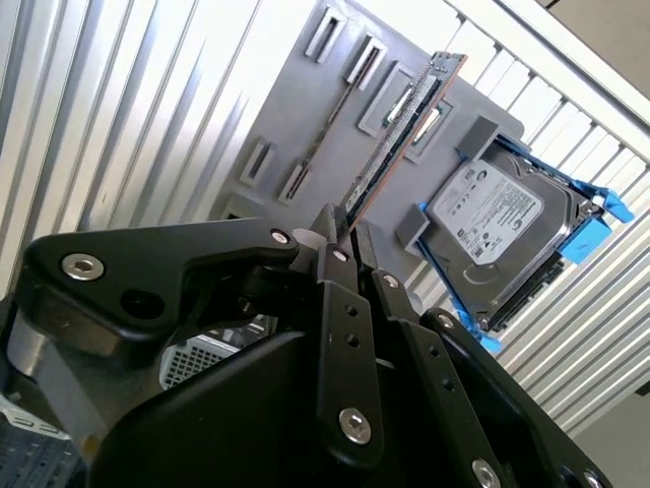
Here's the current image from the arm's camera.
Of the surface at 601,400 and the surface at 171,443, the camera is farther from the surface at 601,400.
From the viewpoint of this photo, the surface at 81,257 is seven centimetres away.
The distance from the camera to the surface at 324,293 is nine centimetres.
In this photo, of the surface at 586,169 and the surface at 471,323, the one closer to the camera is the surface at 471,323.
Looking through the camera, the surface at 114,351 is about six centimetres away.
